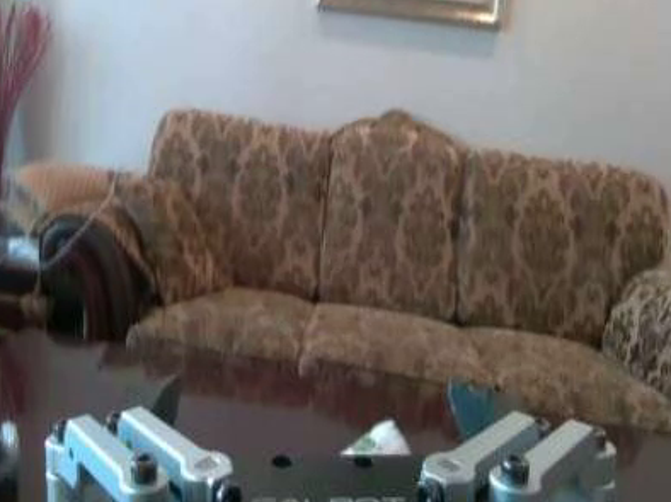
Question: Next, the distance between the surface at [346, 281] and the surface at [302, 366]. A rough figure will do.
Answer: roughly 2 ft

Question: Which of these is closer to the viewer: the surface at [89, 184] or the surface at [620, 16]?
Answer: the surface at [89, 184]

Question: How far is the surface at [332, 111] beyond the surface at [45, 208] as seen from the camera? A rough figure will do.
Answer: roughly 2 ft

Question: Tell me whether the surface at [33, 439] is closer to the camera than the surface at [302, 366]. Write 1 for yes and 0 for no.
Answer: 1

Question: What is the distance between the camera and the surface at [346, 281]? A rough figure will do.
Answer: roughly 7 ft

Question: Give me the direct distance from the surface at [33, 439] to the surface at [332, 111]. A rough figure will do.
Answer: roughly 6 ft

